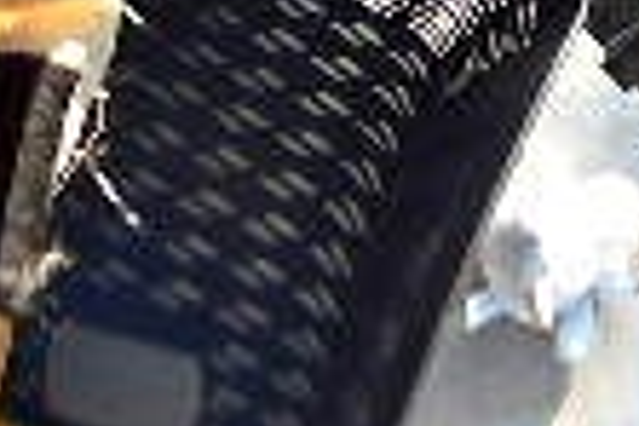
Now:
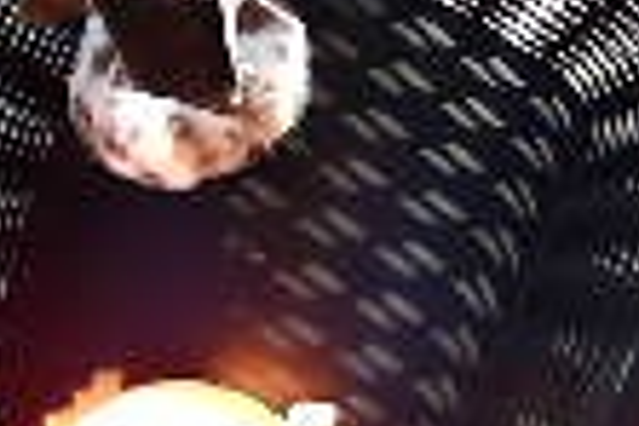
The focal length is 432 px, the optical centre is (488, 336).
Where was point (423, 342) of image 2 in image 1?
[302, 256]
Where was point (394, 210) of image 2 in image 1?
[274, 146]
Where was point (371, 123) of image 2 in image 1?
[254, 77]
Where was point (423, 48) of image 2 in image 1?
[298, 18]
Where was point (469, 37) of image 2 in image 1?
[337, 7]
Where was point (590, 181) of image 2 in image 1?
[434, 114]
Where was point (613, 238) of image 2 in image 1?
[441, 152]
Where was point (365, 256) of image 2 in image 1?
[250, 184]
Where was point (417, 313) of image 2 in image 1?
[296, 231]
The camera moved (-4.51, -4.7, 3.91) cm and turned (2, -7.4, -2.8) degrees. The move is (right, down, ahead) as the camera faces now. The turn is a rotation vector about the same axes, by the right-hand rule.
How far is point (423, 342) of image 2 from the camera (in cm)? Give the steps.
In image 1: (302, 256)
Lens distortion: too large to triangulate
Depth ≈ 22.7 cm
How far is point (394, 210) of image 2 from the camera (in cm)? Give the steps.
In image 1: (274, 146)
Lens distortion: too large to triangulate
Depth ≈ 21.0 cm
